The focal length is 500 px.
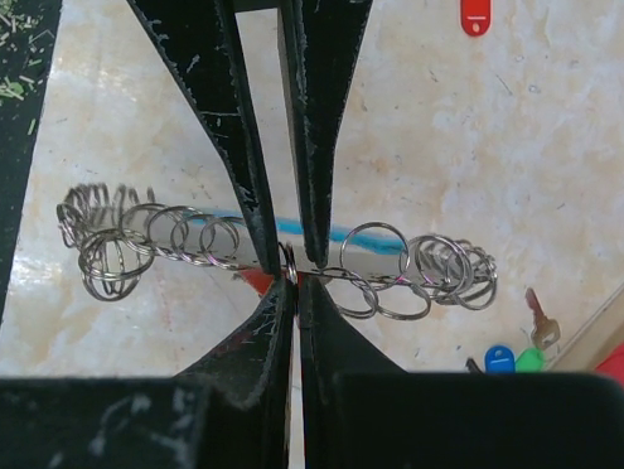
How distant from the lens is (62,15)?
0.269 meters

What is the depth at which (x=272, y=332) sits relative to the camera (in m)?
0.098

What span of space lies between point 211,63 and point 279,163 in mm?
217

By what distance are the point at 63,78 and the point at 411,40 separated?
0.705ft

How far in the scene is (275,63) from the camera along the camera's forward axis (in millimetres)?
302

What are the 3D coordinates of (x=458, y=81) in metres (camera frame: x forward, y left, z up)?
(0.334, -0.100, 0.105)

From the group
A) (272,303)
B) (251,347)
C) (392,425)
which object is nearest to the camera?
(392,425)

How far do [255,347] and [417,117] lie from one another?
10.75 inches

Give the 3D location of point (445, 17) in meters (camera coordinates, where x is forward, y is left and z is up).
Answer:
(0.324, -0.090, 0.146)

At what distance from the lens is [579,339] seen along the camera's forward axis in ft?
1.274

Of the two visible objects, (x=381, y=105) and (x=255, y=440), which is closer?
(x=255, y=440)

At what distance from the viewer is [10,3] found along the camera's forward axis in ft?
0.900

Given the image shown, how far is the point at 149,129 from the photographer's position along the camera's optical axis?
0.954 feet

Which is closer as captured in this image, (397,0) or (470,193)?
(397,0)

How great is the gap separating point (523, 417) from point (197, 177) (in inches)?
11.27

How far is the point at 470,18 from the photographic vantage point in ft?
1.073

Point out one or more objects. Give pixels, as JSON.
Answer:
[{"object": "keyring", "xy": [415, 271]}, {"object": "red tag", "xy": [252, 277]}, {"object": "light-blue sleeve", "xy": [354, 240]}]

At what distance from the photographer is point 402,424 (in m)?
0.033
